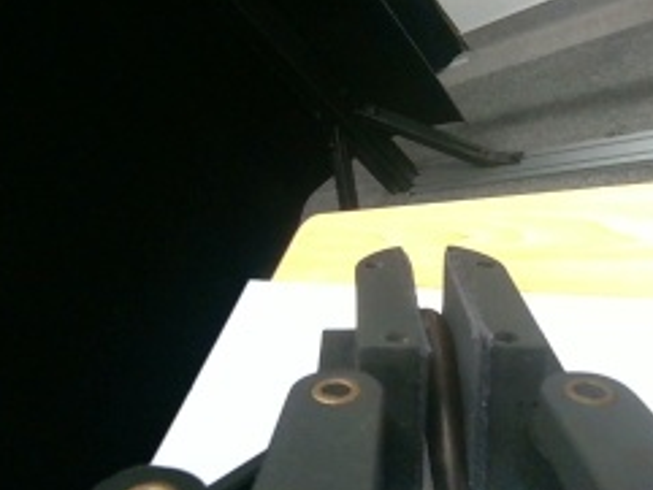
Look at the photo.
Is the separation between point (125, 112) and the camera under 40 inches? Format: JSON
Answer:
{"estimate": false}
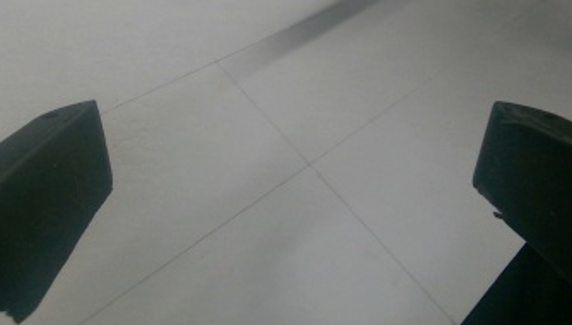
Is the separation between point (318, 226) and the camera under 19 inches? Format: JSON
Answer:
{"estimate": true}
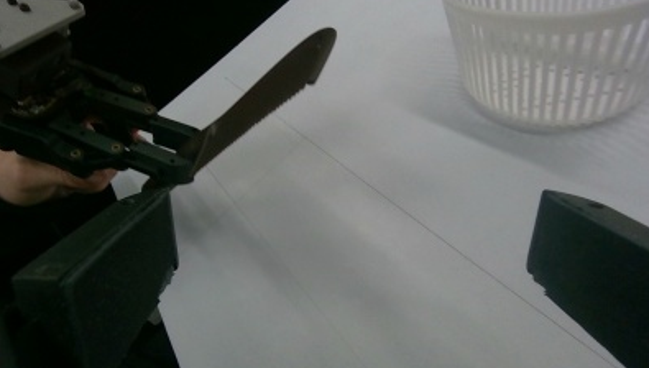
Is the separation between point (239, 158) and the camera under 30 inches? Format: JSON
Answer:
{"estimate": true}
